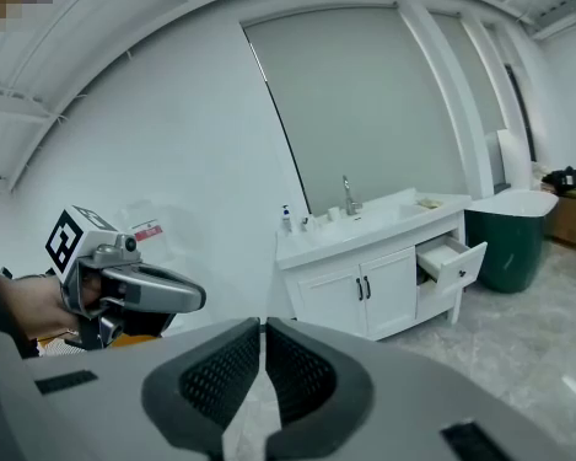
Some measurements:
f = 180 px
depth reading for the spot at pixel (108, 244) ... 0.16 meters
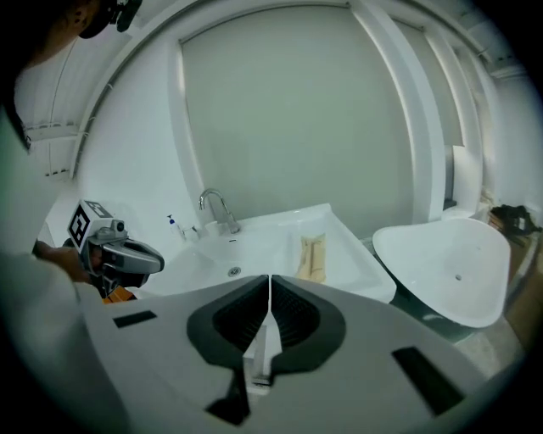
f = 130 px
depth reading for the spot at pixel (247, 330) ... 0.07 meters
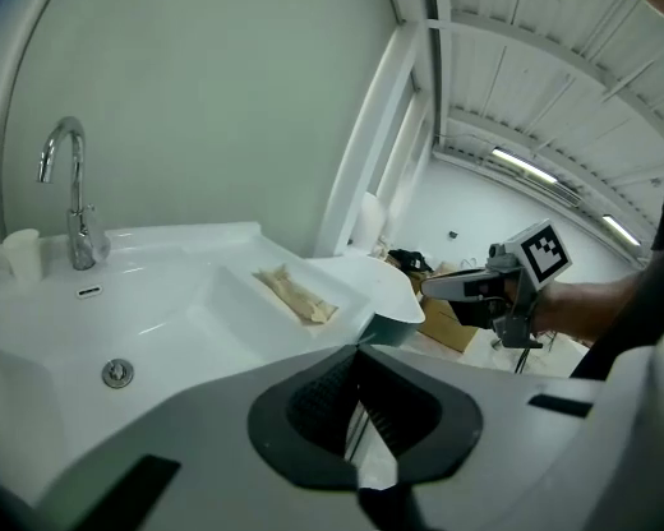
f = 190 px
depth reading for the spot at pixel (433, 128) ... 2.65 meters
